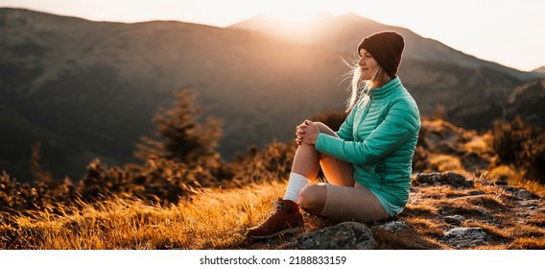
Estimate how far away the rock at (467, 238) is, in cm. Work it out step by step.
Edge pixels: (442, 237), (487, 237)
Physical span ~ 36.5 cm
Span in the image = 487 - 442 = 45 px
Focal length ~ 470 px
Distance from the camera = focal length * physical span / span in the image = 470 * 36.5 / 45 = 381.2 cm
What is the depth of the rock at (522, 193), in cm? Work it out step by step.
Edge pixels: (513, 194), (532, 194)
Physical span ~ 23.3 cm
Span in the image = 532 - 513 = 19 px
Distance from the camera = focal length * physical span / span in the image = 470 * 23.3 / 19 = 576.4 cm
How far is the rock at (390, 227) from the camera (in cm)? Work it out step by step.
Edge pixels: (378, 228), (407, 224)
Physical span ~ 23.8 cm
Span in the image = sqrt((407 - 378)**2 + (228 - 224)**2) = 29 px
Distance from the camera = focal length * physical span / span in the image = 470 * 23.8 / 29 = 385.7 cm
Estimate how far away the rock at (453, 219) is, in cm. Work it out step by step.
Edge pixels: (443, 218), (464, 220)
Physical span ~ 19.3 cm
Span in the image = sqrt((464 - 443)**2 + (220 - 218)**2) = 21 px
Distance from the camera = focal length * physical span / span in the image = 470 * 19.3 / 21 = 432.0 cm
